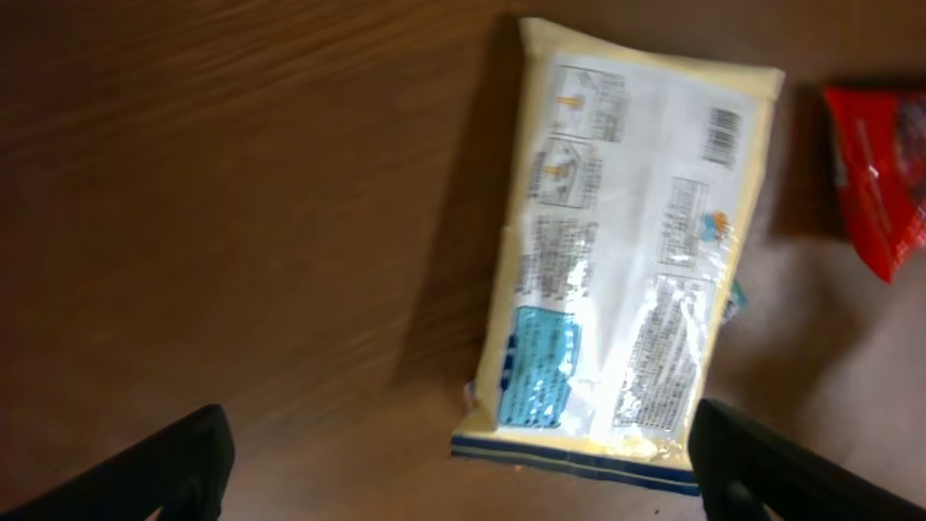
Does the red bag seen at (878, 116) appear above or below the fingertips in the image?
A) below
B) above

B

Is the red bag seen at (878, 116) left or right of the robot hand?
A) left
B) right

B

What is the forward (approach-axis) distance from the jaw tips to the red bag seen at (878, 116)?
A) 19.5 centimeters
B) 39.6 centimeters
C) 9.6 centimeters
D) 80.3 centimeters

A

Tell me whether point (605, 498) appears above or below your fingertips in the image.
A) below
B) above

A

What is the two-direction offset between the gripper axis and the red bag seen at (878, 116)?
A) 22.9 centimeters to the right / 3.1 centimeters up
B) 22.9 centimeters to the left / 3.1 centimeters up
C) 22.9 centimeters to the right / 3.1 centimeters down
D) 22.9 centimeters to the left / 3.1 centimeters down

A

